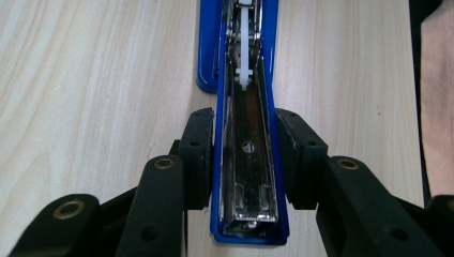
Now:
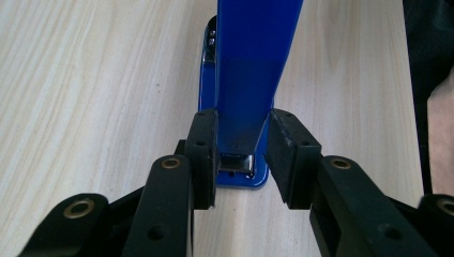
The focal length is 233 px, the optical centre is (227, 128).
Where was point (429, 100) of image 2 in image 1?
[426, 24]
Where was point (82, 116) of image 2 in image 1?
[71, 21]
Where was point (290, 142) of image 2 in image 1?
on the gripper
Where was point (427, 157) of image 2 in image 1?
[420, 78]
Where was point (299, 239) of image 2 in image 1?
hidden
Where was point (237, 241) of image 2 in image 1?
hidden
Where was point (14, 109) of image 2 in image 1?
out of view
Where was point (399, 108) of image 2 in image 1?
[397, 30]
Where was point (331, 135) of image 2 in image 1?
[332, 52]
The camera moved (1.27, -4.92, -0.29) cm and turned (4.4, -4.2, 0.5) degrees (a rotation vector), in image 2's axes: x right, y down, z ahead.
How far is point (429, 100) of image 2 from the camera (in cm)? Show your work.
Same point in image 1: (426, 24)
Lens distortion: small
Without the rotation = (426, 24) rotated by (-4.4, 4.2, -0.5) degrees = (449, 37)
Disparity in y = 37 − 100 = -63 px
Pixels from centre = 37 − 128 = -91 px
Depth = (focal length × move down − pixels from centre × move ahead) ÷ disparity = (233 × (-4.92) − (-91) × (-0.29)) ÷ (-63) = (-1146.36 − 26.39) ÷ (-63) = -1172.75 ÷ (-63) = 18.6 cm
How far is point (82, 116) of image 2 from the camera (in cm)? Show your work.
Same point in image 1: (71, 21)
Lens distortion: small
Without the rotation = (71, 21) rotated by (-4.4, 4.2, -0.5) degrees = (98, 47)
Disparity in y = 47 − 116 = -69 px
Pixels from centre = 47 − 128 = -81 px
Depth = (focal length × move down − pixels from centre × move ahead) ÷ disparity = (233 × (-4.92) − (-81) × (-0.29)) ÷ (-69) = (-1146.36 − 23.49) ÷ (-69) = -1169.85 ÷ (-69) = 17.0 cm
